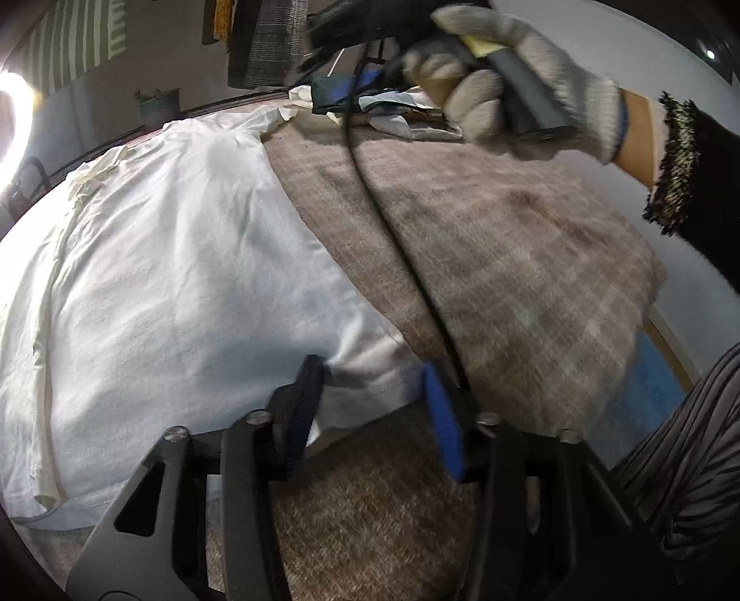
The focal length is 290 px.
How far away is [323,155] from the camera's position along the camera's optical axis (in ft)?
0.877

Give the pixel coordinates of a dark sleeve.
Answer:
[699,185]

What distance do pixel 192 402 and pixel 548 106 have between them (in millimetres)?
234

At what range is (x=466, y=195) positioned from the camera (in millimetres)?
249

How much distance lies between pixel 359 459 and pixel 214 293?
0.107 meters

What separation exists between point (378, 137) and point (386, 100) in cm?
7.0

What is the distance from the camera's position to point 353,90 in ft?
0.752

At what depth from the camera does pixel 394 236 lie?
0.192 metres

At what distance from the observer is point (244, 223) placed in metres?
0.171

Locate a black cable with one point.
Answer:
(393, 241)

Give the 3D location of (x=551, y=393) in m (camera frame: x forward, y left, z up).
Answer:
(0.128, -0.101, -0.056)

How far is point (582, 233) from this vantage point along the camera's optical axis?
0.823ft

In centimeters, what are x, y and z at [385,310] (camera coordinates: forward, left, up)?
(15.2, -0.8, -0.9)

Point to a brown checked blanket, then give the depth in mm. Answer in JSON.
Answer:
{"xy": [509, 259], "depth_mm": 195}

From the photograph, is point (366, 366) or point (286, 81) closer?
point (366, 366)

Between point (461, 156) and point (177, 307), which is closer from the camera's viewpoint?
point (177, 307)

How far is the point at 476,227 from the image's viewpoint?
0.214m

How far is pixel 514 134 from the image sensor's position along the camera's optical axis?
136 mm

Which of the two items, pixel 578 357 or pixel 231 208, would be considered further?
pixel 231 208

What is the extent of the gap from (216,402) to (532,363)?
6.34 inches
